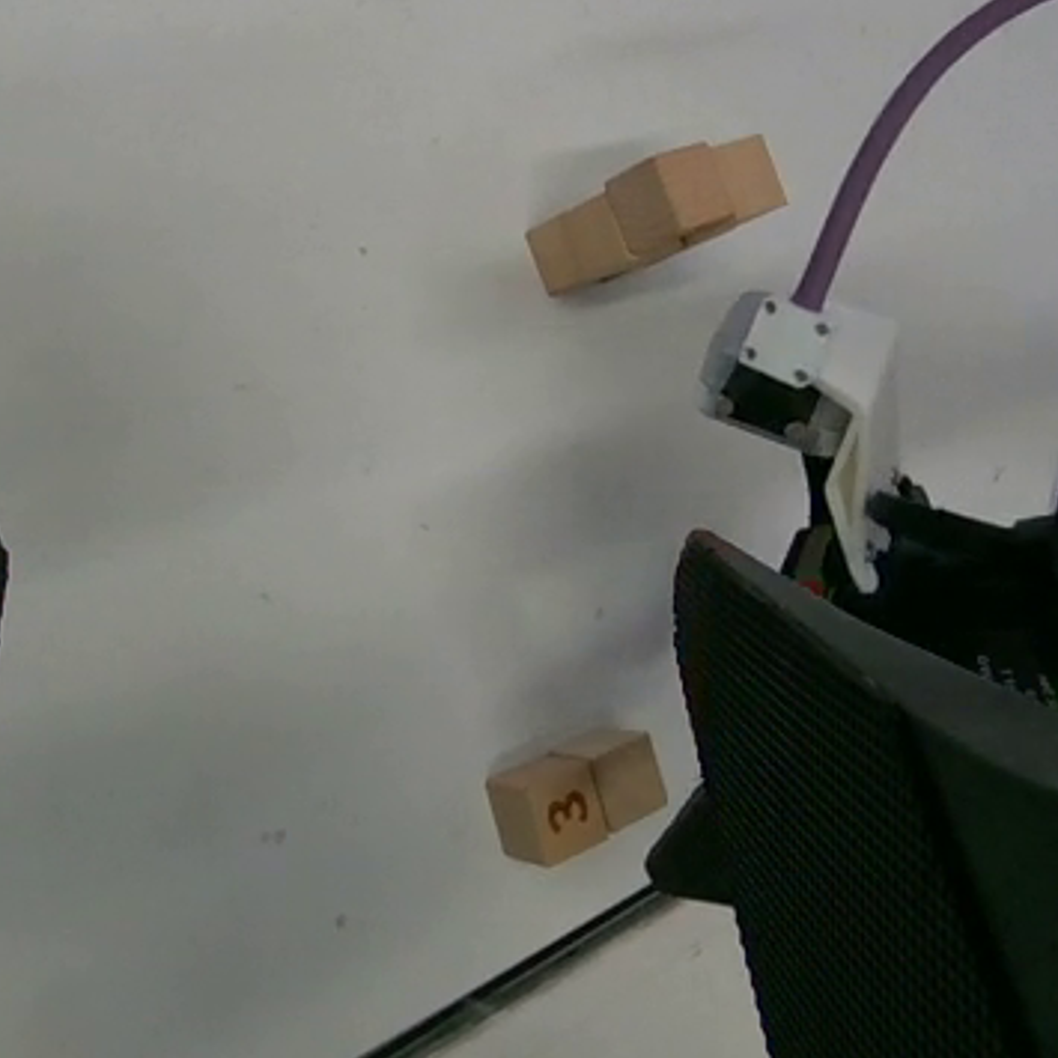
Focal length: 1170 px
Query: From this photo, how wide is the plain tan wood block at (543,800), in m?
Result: roughly 0.040 m
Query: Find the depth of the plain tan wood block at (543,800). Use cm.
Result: roughly 42.8 cm
